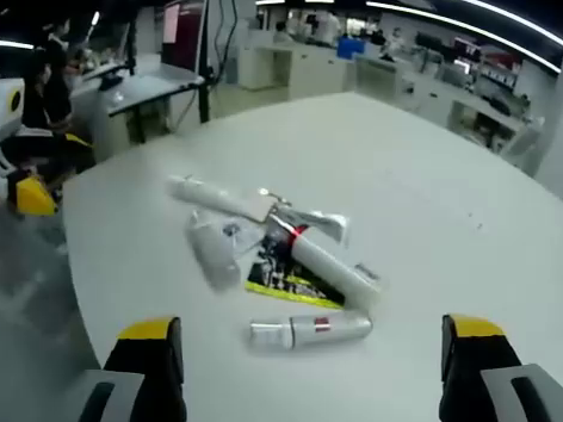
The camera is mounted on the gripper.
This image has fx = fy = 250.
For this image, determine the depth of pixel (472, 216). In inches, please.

16.2 inches

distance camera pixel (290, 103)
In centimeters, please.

85.0 centimeters

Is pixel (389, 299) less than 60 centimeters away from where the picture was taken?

Yes

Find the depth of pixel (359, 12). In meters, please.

3.723 meters

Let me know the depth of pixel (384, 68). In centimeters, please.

159.2 centimeters

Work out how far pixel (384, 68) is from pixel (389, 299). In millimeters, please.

1890 millimeters

